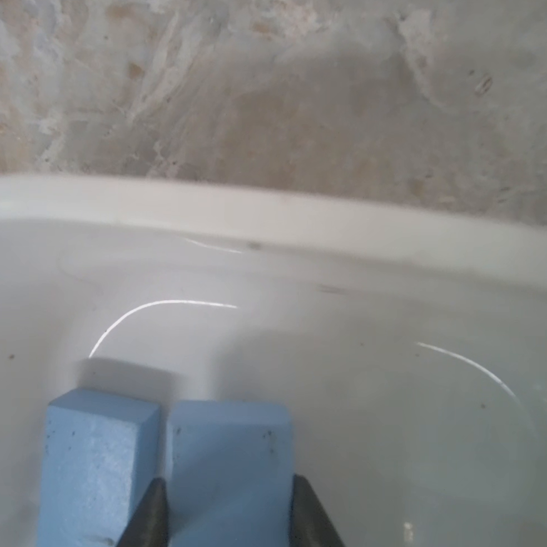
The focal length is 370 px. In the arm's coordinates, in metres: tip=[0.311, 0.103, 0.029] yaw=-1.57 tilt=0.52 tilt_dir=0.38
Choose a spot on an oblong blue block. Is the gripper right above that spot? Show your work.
Oblong blue block: pixel (228, 435)
Where the gripper would land: (228, 494)
Error right in the image ≈ 0.002 m
Error up in the image ≈ 0.018 m
Image right, in the arm's axes = (cos(yaw), sin(yaw)) = (cos(-1.57), sin(-1.57)) = (0.001, -1.000)
Image up, in the arm's axes = (-sin(yaw), cos(yaw)) = (1.000, 0.001)
Move = error right · image right + error up · image up = 0.002 · (0.001, -1.000) + 0.018 · (1.000, 0.001) = (0.018, -0.002) m
Target = tip + move = (0.311, 0.103) + (0.018, -0.002) = (0.329, 0.101) m
Distance to move = √(0.018² + (-0.002)²) = 0.018 m
Lined up (within 0.02 m)? 0.018 < 0.02, so yes
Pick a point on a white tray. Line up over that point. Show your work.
White tray: pixel (228, 204)
Where the gripper would land: (228, 494)
Error right in the image ≈ 0.011 m
Error up in the image ≈ 0.058 m
Image right, in the arm's axes = (cos(yaw), sin(yaw)) = (cos(-1.57), sin(-1.57)) = (0.001, -1.000)
Image up, in the arm's axes = (-sin(yaw), cos(yaw)) = (1.000, 0.001)
Move = error right · image right + error up · image up = 0.011 · (0.001, -1.000) + 0.058 · (1.000, 0.001) = (0.058, -0.011) m
Target = tip + move = (0.311, 0.103) + (0.058, -0.011) = (0.369, 0.092) m
Distance to move = √(0.058² + (-0.011)²) = 0.059 m
Lined up before moving (within 0.02 m)? 0.059 ≥ 0.02, so no
